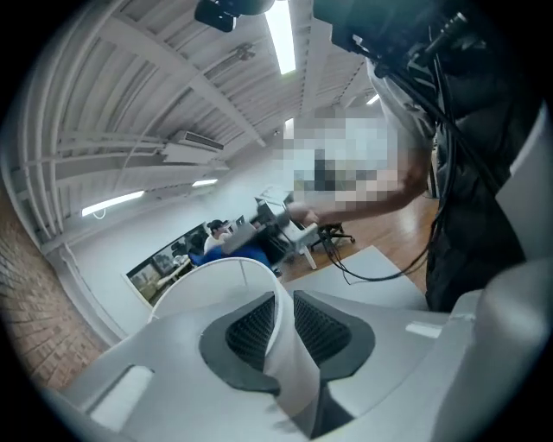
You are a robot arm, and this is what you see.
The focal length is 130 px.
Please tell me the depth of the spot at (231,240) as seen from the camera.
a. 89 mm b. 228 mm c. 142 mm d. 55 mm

b. 228 mm

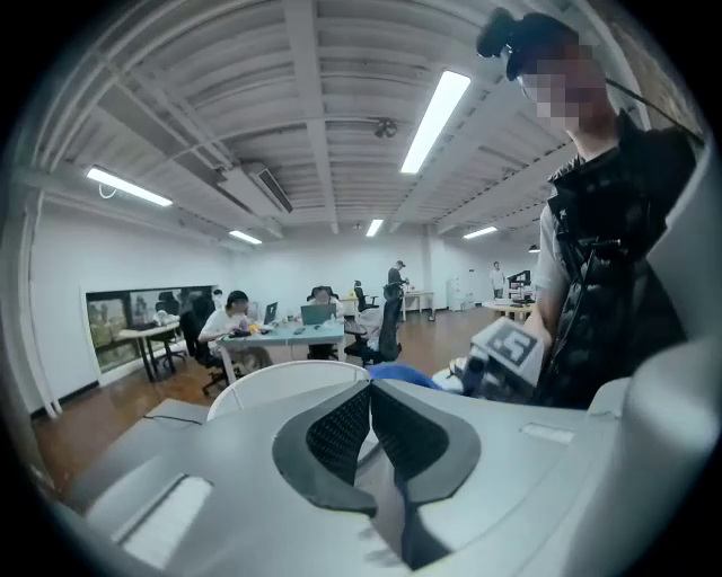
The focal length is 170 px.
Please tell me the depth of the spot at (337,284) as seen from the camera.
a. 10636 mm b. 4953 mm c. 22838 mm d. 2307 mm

b. 4953 mm

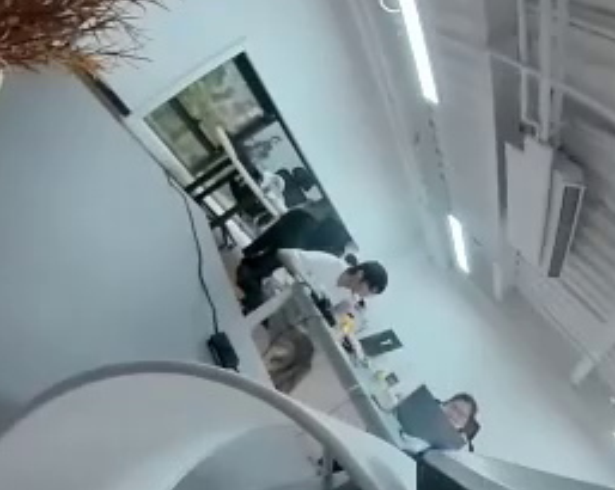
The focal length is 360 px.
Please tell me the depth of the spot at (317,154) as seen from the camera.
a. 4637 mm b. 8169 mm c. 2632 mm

a. 4637 mm

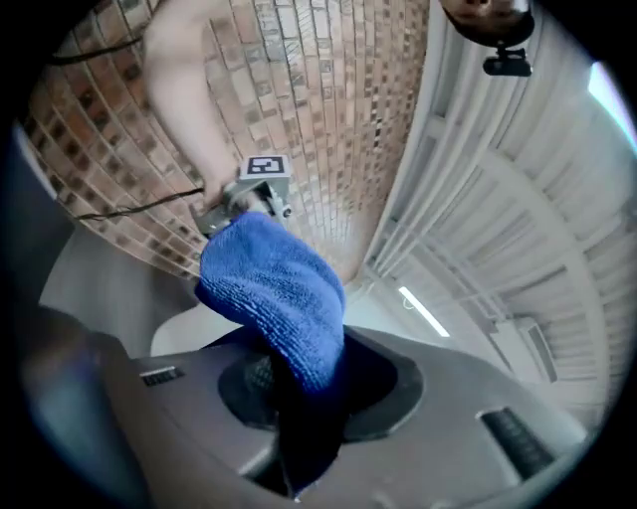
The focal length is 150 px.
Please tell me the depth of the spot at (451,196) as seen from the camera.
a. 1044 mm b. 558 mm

a. 1044 mm

